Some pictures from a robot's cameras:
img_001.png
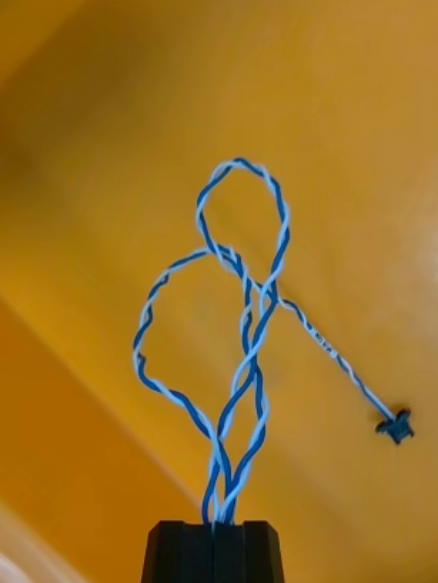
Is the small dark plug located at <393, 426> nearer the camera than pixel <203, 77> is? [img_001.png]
no
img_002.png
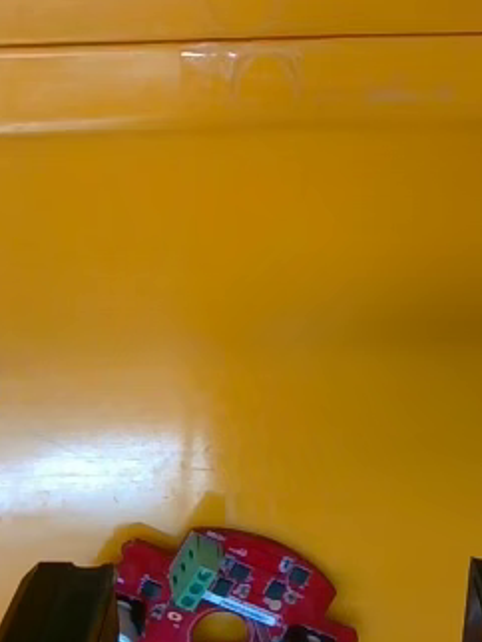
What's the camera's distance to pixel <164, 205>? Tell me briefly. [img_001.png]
Roughly 204 mm.
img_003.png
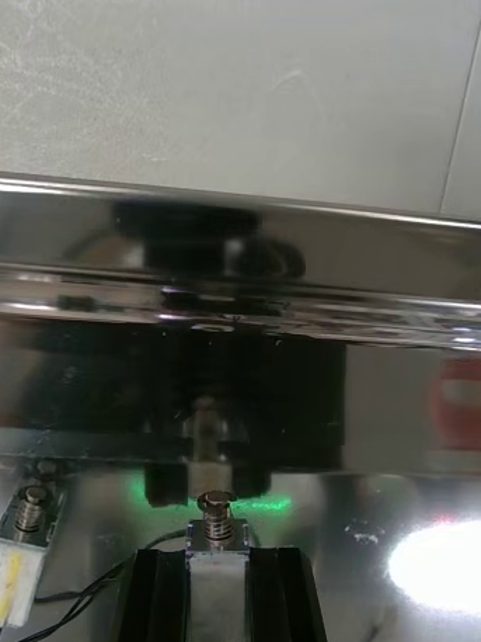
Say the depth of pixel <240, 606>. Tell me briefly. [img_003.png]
It's about 98 mm away.
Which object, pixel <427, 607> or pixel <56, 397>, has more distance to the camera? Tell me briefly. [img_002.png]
The farther one is pixel <427, 607>.
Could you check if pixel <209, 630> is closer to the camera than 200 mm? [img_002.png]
no
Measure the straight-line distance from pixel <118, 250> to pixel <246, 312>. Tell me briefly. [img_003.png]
approx 40 mm
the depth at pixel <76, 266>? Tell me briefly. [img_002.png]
The camera is 216 mm from pixel <76, 266>.
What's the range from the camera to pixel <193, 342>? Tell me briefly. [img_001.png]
Approximately 226 mm.
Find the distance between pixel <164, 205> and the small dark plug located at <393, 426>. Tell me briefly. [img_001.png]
Estimated: 126 mm.
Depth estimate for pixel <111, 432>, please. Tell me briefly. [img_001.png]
The depth is 240 mm.
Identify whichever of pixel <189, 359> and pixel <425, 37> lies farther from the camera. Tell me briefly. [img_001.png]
It's pixel <189, 359>.
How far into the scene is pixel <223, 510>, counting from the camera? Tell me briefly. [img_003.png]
The camera is 106 mm from pixel <223, 510>.
